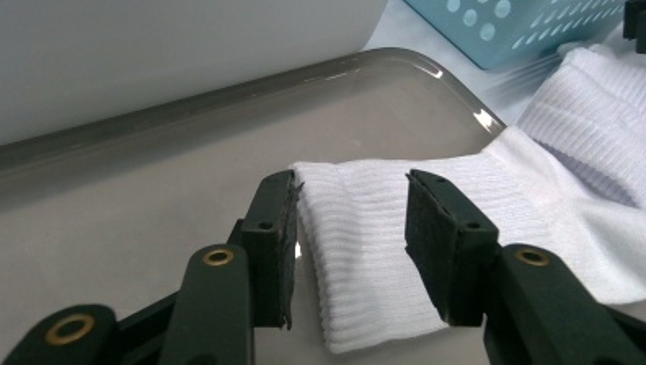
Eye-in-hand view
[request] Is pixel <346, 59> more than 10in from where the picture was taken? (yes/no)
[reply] no
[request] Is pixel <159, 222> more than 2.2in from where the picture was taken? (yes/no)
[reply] yes
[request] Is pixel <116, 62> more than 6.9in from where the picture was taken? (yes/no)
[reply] no
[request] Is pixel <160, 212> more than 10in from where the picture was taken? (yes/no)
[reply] no
